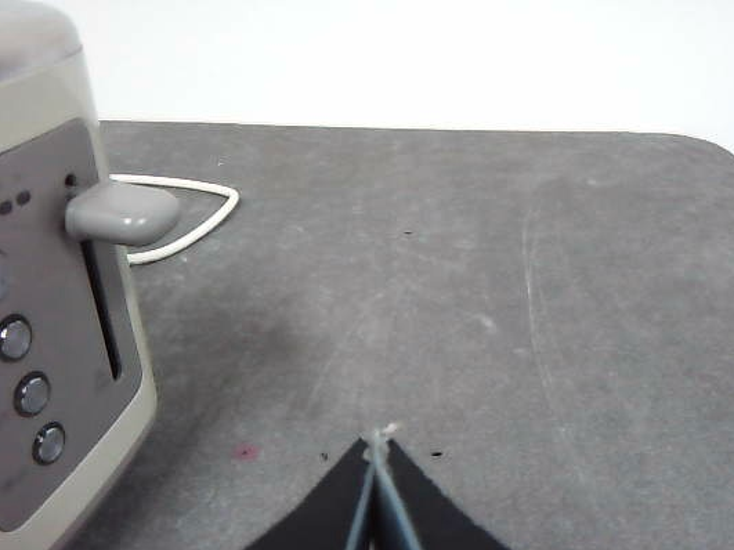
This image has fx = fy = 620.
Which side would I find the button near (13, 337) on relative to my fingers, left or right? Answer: left
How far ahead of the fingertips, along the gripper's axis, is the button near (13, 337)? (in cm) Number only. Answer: 5.2
